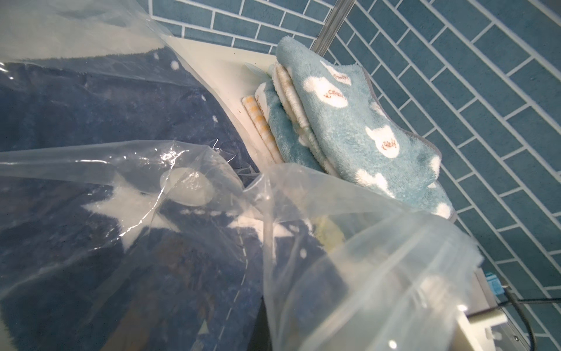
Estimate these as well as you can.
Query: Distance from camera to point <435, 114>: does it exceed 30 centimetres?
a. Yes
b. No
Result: a. Yes
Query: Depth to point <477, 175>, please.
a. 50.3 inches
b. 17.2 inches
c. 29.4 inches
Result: b. 17.2 inches
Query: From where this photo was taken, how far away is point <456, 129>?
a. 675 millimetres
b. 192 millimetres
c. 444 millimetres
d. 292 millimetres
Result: c. 444 millimetres
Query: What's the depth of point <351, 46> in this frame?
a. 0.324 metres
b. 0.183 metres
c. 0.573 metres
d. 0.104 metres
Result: c. 0.573 metres
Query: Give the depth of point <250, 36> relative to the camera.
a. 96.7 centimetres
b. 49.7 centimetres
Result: b. 49.7 centimetres
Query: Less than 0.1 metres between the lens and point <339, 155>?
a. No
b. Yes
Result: a. No
